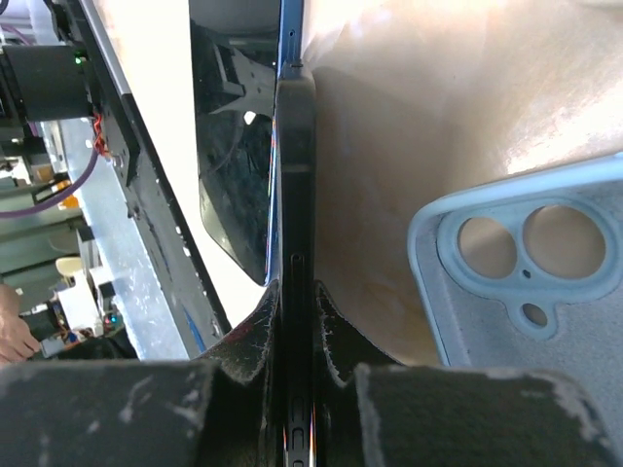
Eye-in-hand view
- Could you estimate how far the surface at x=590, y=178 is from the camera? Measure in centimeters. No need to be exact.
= 7
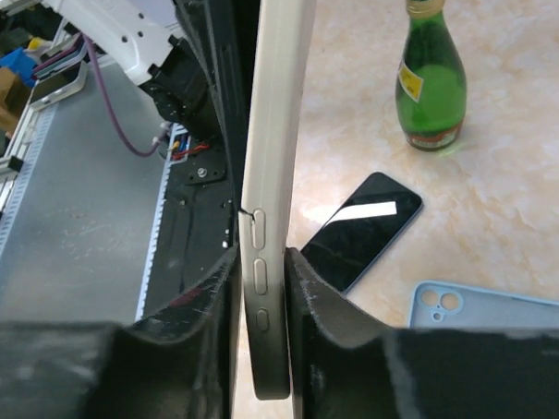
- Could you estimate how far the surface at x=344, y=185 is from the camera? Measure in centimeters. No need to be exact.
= 44
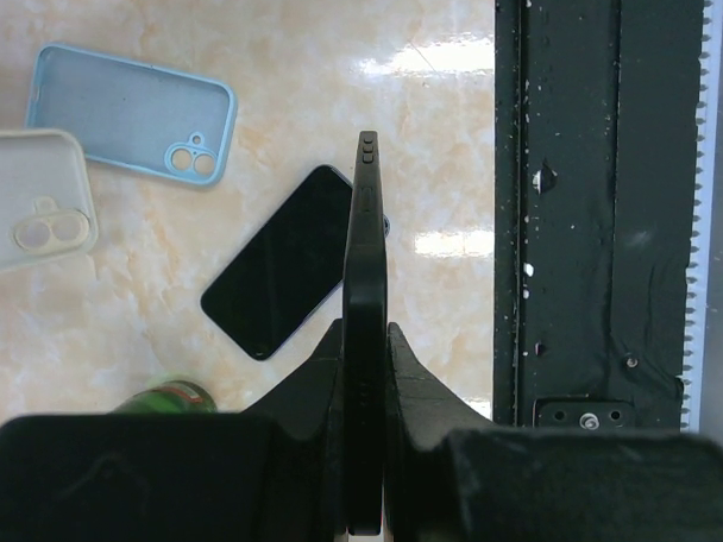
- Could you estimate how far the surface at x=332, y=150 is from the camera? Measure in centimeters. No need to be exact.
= 34
